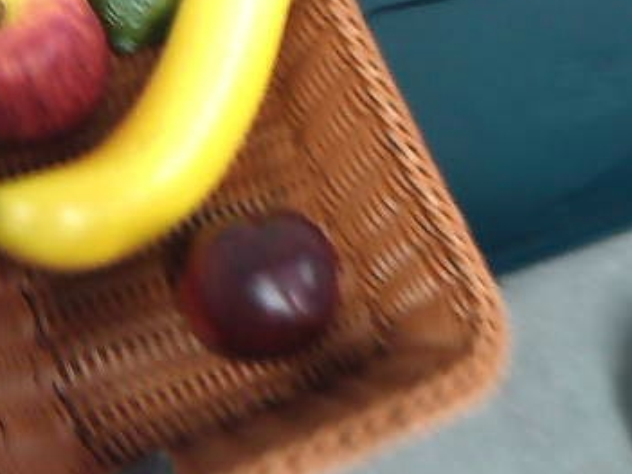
(1) Can you estimate how wide the plum at (261, 283) actually is? No need to be exact. Spell it out.
Solution: Two inches.
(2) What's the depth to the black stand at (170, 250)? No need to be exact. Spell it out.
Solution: Not in view.
(3) Point to a brown wicker basket.
Solution: (377, 166)
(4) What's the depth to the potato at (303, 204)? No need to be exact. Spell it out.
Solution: Potato not visible.
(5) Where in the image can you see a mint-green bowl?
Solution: Not in this picture.
(6) Locate the yellow banana with one point.
Solution: (161, 132)
